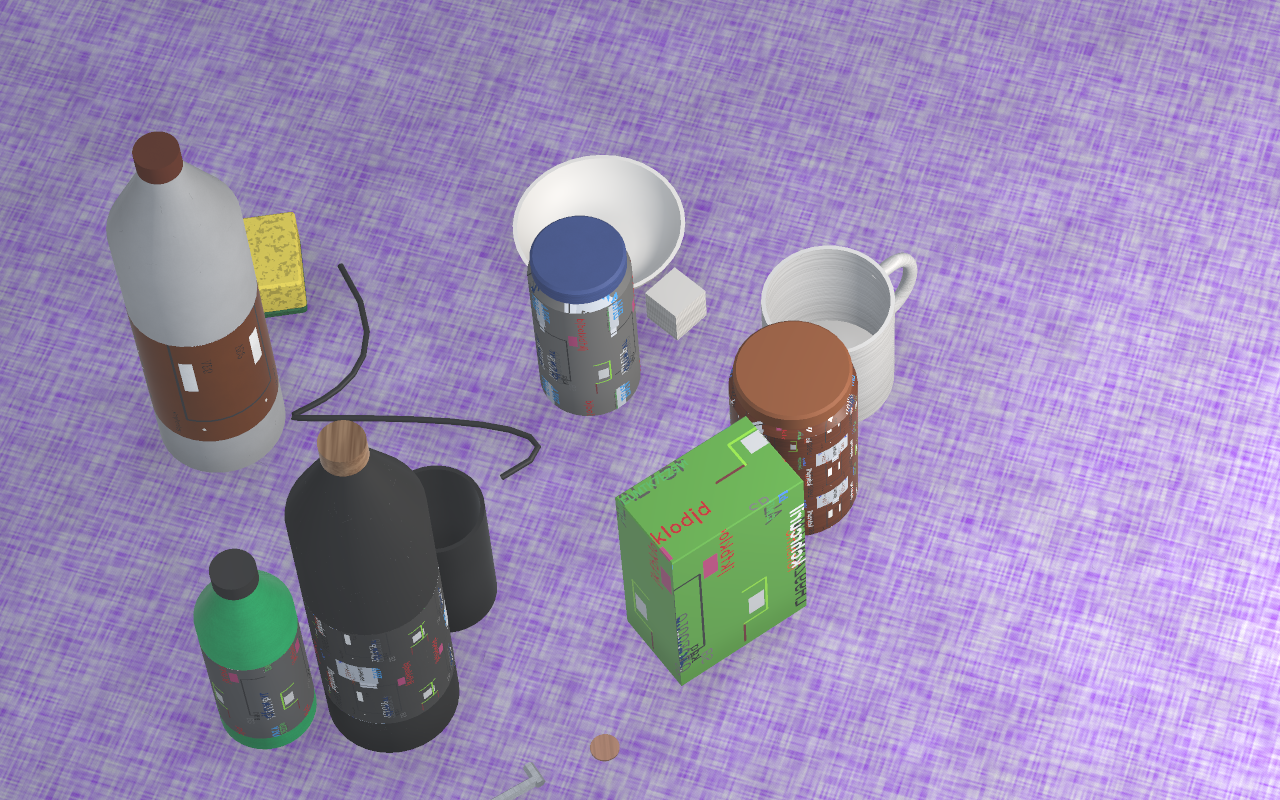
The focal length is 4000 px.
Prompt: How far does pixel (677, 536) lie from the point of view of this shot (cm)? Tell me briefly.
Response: Pixel (677, 536) lies at roughly 252 centimetres from the camera.

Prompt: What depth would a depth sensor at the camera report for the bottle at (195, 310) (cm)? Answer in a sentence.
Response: Relative to the camera, the bottle at (195, 310) sits at a depth of 259 centimetres.

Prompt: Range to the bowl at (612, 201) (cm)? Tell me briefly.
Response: The depth at the bowl at (612, 201) is 286 centimetres.

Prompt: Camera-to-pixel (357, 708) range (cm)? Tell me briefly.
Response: Pixel (357, 708) has a depth from the camera of 258 centimetres.

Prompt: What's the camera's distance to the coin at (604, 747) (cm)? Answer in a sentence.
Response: The range from the camera to the coin at (604, 747) is 262 centimetres.

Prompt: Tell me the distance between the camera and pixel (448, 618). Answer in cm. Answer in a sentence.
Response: From the viewpoint of this photo, pixel (448, 618) is 266 centimetres away.

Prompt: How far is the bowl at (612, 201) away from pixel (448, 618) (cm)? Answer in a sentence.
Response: The distance separating the bowl at (612, 201) and pixel (448, 618) is roughly 36 centimetres.

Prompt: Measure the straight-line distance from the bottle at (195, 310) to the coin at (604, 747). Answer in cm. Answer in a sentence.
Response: The Euclidean distance from the bottle at (195, 310) to the coin at (604, 747) measures 39 centimetres.

